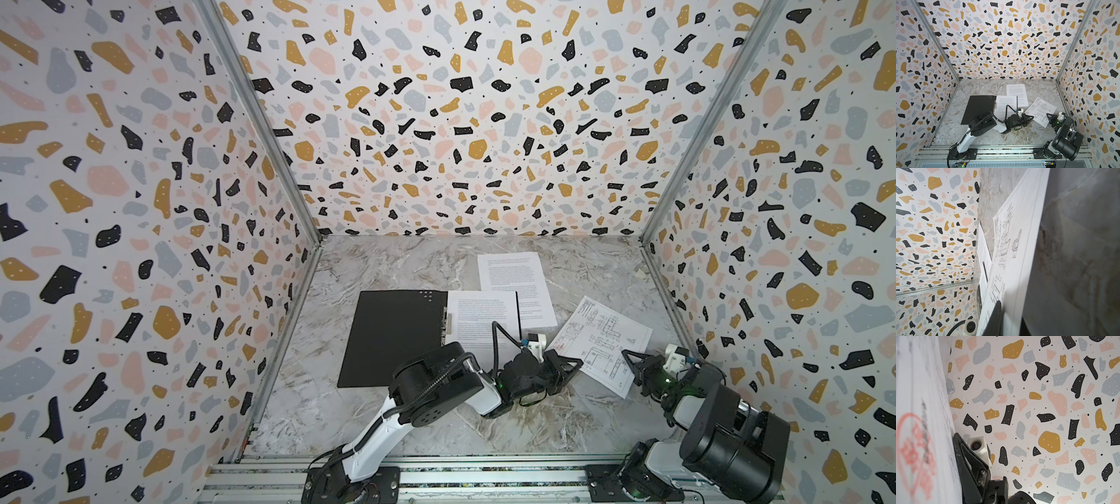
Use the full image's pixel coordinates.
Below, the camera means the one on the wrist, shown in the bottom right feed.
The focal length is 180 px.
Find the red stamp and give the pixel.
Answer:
(916, 455)

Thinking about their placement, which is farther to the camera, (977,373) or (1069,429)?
(1069,429)

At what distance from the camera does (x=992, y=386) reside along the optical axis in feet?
1.615

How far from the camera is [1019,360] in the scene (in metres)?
0.510

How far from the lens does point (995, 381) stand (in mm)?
494

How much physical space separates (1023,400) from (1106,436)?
25.4 centimetres

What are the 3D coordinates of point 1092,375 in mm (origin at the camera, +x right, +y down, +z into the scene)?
(213, -106, 560)

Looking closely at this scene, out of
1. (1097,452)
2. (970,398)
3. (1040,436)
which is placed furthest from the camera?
(1097,452)

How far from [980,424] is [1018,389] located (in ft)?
0.442

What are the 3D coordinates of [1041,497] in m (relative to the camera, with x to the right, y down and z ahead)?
(0.091, 0.209, 0.525)

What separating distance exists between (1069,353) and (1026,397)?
0.154 m

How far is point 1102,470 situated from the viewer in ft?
1.881

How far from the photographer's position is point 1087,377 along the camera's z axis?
55.7 centimetres

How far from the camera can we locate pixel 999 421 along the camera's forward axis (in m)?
0.497

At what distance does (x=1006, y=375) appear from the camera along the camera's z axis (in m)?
0.501

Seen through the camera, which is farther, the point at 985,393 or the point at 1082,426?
the point at 1082,426

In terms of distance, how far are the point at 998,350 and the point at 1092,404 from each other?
0.293 metres

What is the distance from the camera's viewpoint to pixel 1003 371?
0.499 metres
